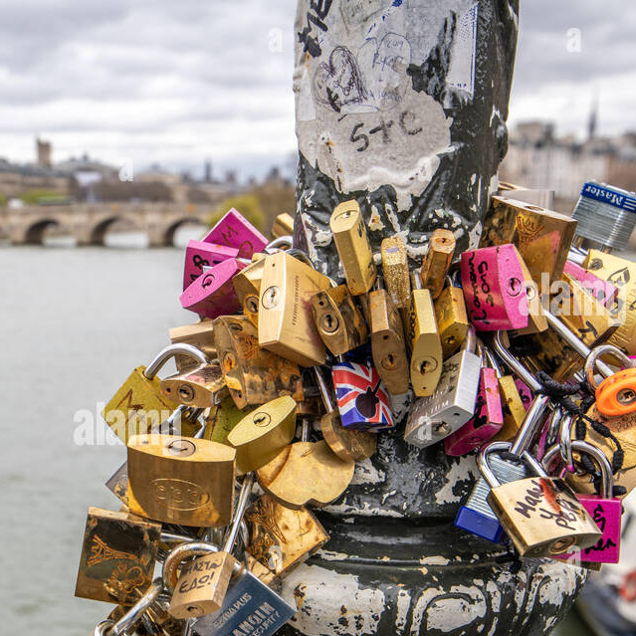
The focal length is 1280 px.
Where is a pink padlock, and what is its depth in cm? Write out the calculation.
Pixel: (600, 511)
Edges: (589, 443), (607, 563)
Apparent size = sqrt((607 - 589)^2 + (563 - 443)^2) = 121 px
Real size: about 6.3 cm
Distance = focal length * real size / apparent size = 1280 * 6.3 / 121 = 66.6 cm
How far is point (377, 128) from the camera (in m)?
0.664
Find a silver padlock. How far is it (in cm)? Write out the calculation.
Pixel: (446, 400)
Edges: (416, 444), (477, 353)
Apparent size = sqrt((477 - 416)^2 + (444 - 353)^2) = 110 px
Real size: about 5.6 cm
Distance = focal length * real size / apparent size = 1280 * 5.6 / 110 = 65.2 cm
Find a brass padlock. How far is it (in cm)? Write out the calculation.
Pixel: (204, 568)
Edges: (175, 616), (252, 477)
Apparent size = sqrt((252 - 175)^2 + (616 - 477)^2) = 159 px
Real size: about 8.2 cm
Distance = focal length * real size / apparent size = 1280 * 8.2 / 159 = 66.0 cm
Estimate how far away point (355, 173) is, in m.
0.674
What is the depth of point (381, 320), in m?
0.666
